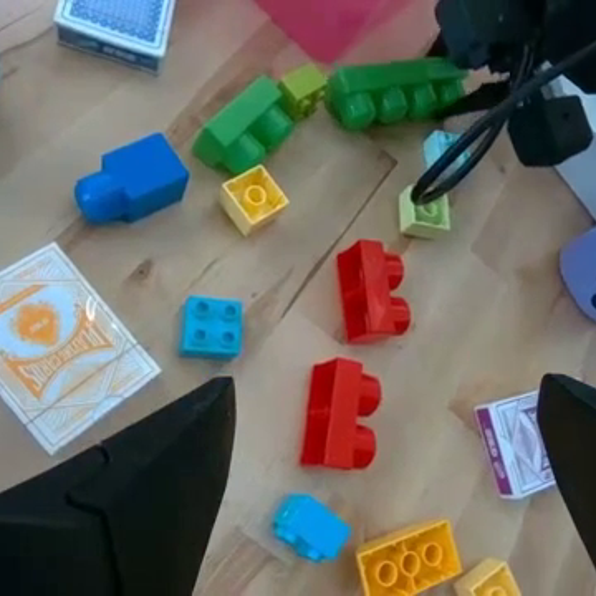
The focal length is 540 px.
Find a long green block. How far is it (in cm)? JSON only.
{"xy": [394, 91], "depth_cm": 40.9}
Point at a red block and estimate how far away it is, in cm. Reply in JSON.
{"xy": [343, 389], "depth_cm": 31.5}
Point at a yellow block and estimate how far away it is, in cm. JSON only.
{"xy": [409, 560], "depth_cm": 31.7}
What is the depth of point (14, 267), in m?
0.274
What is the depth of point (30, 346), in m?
0.267
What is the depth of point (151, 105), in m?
0.353
